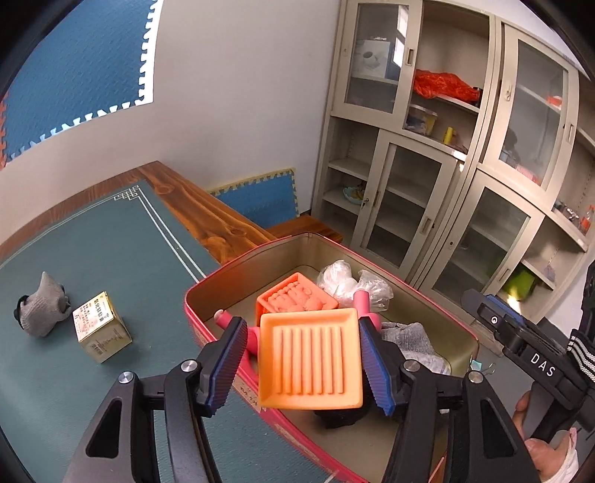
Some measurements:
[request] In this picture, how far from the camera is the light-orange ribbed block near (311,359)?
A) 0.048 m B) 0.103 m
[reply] B
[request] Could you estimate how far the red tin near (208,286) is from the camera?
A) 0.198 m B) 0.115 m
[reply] A
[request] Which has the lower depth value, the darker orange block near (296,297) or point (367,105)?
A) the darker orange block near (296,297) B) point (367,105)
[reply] A
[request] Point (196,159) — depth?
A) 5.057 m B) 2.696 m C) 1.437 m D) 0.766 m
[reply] D
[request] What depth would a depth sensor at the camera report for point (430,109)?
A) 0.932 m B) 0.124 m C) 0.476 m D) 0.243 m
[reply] A
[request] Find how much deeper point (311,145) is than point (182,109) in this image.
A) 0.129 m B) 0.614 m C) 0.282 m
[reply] B
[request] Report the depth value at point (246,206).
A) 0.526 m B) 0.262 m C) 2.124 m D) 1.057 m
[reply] D
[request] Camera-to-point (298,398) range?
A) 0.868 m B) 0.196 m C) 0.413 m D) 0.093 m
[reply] D
